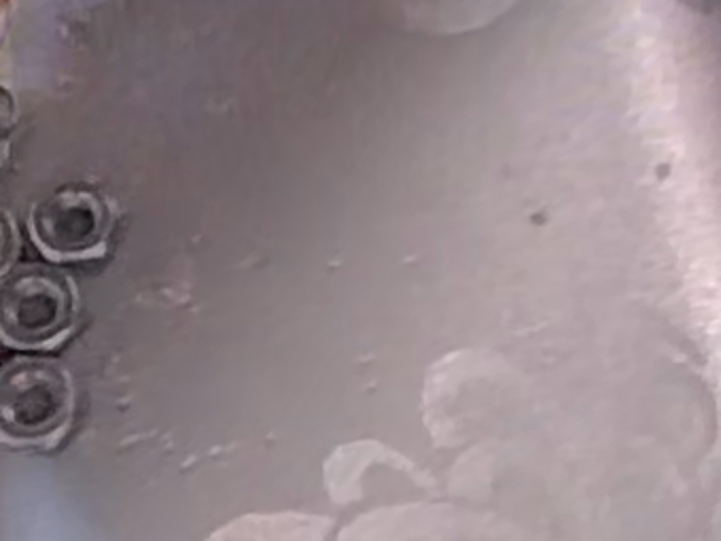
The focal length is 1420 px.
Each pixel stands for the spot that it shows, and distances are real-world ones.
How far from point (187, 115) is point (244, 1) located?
0.022 m

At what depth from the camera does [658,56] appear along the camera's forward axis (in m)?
0.231

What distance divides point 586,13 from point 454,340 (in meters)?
0.059

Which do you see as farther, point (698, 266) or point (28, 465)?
point (698, 266)

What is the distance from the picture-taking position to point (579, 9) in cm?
23.2

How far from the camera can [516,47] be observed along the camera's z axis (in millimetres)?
229

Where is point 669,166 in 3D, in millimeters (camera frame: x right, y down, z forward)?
(47, -16, 224)

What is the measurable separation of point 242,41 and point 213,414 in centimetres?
6.1

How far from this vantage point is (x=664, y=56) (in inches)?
9.11

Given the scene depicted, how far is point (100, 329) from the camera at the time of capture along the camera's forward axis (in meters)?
0.208

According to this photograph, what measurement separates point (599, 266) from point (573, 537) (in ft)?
0.135

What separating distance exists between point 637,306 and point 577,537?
0.036 m

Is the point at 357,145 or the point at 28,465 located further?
the point at 357,145

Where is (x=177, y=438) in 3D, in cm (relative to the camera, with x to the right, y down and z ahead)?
(-2.7, 2.4, 20.4)

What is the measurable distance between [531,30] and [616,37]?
0.013 metres

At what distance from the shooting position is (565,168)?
22.2cm

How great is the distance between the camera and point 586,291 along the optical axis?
216 millimetres

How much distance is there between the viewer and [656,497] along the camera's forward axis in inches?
8.15

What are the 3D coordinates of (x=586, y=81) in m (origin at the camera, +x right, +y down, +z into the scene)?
(0.035, -0.030, 0.228)

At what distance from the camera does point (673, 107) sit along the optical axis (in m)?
0.229
